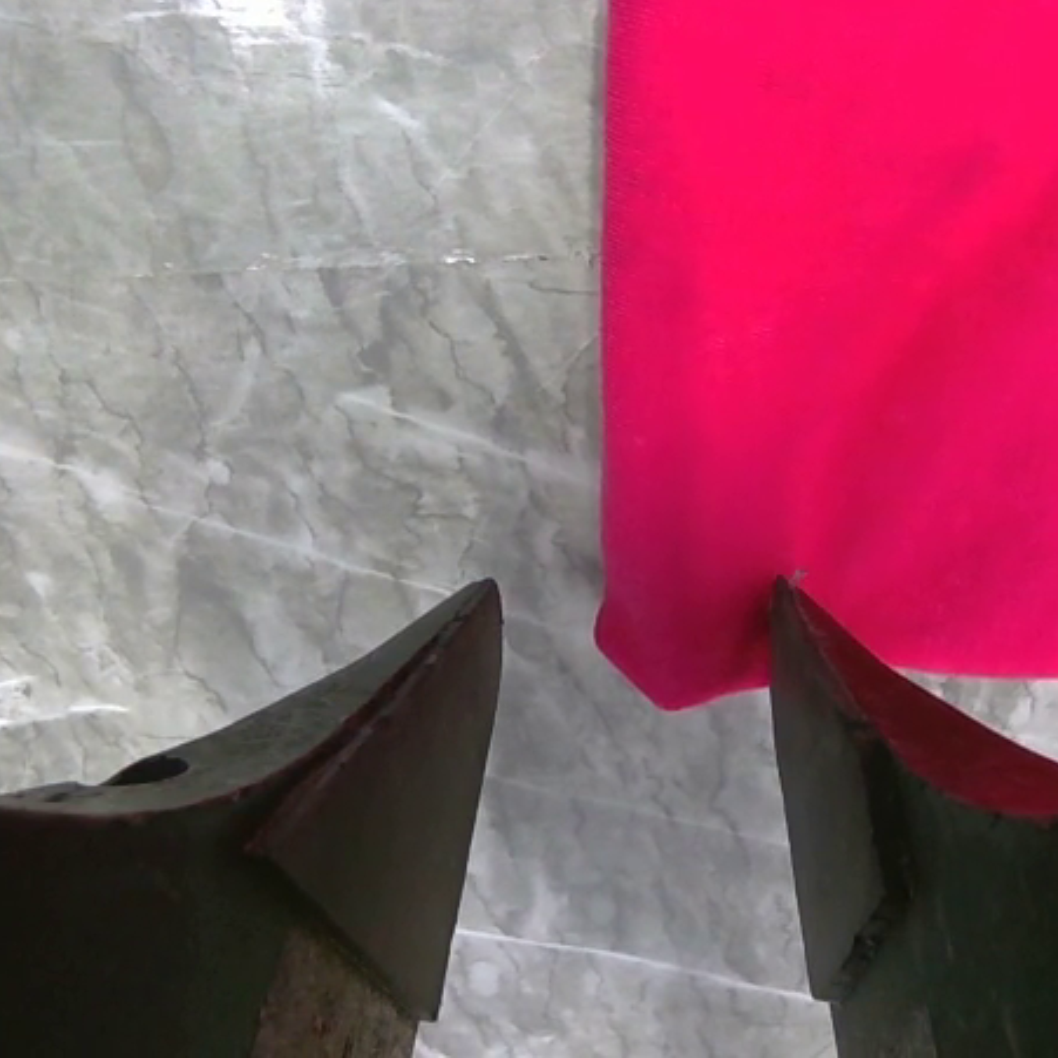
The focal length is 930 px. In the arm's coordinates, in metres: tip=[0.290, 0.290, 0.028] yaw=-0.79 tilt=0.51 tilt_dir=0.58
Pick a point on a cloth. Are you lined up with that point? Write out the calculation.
Cloth: at (1002, 226)
Where the gripper would land: (627, 588)
Gap right in the picture ≈ 0.058 m
Gap up in the picture ≈ 0.058 m
Picture right, in the arm's axes = (cos(yaw), sin(yaw)) = (cos(-0.79), sin(-0.79)) = (0.704, -0.710)
Picture up, in the arm's axes = (-sin(yaw), cos(yaw)) = (0.710, 0.704)
Move = gap right × picture right + gap up × picture up = 0.058 × (0.704, -0.710) + 0.058 × (0.710, 0.704) = (0.082, 0.000) m
Target = tip + move = (0.290, 0.290) + (0.082, 0.000) = (0.372, 0.290) m
Length of the move = √(0.082² + 0.000²) = 0.082 m
Lined up (within 0.02 m)? 0.082 ≥ 0.02, so no
